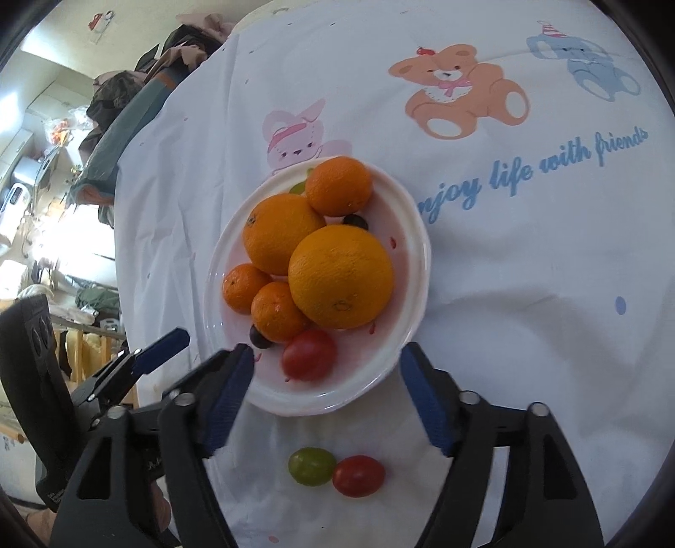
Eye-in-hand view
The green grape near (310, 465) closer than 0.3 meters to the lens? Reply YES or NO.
YES
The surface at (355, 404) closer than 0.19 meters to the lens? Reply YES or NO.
YES
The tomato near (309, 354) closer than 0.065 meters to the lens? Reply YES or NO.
NO
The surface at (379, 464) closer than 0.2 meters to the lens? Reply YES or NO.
YES
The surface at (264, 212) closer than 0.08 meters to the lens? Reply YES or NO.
NO
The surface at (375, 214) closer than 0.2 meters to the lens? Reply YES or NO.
YES
